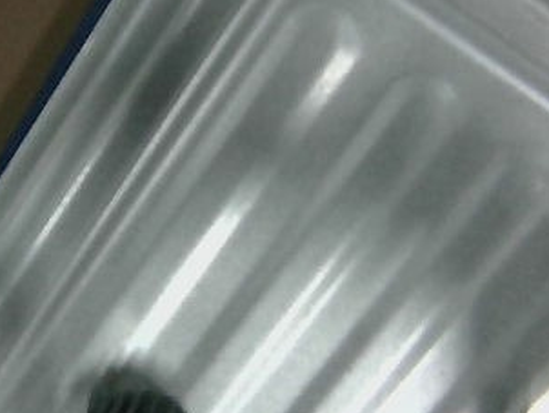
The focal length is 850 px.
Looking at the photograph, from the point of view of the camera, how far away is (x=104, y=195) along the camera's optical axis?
0.144 metres

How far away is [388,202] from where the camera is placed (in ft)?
0.468

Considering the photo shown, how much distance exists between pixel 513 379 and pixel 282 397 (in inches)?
1.57

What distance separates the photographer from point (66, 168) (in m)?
0.141

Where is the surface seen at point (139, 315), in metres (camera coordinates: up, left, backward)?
(-0.019, 0.024, -0.150)

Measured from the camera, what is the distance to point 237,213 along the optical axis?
144 millimetres

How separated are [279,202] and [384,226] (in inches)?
0.71

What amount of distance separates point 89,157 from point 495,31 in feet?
0.226

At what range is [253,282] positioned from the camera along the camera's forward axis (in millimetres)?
148

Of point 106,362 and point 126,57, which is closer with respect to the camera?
point 126,57

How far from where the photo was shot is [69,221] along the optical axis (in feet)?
0.477

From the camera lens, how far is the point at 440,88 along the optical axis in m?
0.137

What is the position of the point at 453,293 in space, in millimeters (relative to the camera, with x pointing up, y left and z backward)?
(-15, -30, -147)

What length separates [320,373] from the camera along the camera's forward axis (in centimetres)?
15.2

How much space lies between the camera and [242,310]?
0.149 meters

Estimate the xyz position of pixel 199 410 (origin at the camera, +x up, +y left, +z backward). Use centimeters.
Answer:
(-3.7, 1.4, -15.5)

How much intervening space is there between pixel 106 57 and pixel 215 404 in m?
0.066

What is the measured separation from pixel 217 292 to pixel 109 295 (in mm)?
19
